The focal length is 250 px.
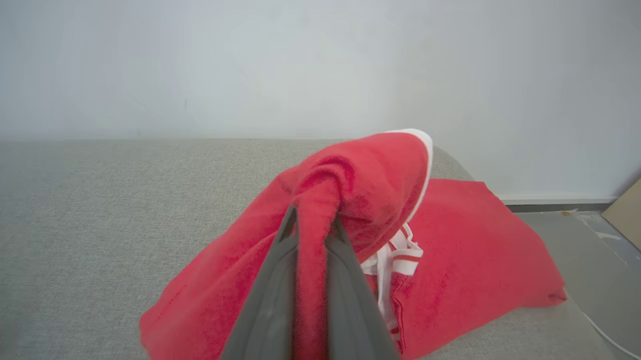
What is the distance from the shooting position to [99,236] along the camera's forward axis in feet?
0.722

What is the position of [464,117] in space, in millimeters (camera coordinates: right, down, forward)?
(314, -181, 541)

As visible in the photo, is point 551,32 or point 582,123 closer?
point 551,32

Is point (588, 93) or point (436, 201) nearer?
point (436, 201)

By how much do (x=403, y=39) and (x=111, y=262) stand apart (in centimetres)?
53.5

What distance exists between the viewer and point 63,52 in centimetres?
42.4

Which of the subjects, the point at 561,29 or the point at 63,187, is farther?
the point at 561,29

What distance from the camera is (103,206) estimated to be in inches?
9.73

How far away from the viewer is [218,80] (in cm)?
47.7

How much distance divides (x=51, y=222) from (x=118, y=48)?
37.7cm

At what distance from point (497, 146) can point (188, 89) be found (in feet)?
2.315

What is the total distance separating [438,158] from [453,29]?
0.242m

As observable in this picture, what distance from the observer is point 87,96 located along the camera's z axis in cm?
47.7

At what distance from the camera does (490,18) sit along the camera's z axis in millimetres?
423

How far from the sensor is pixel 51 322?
166 mm

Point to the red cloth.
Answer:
(360, 185)

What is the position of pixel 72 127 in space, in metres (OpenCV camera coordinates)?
(-0.548, -0.156, 0.512)

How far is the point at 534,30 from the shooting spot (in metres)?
0.432
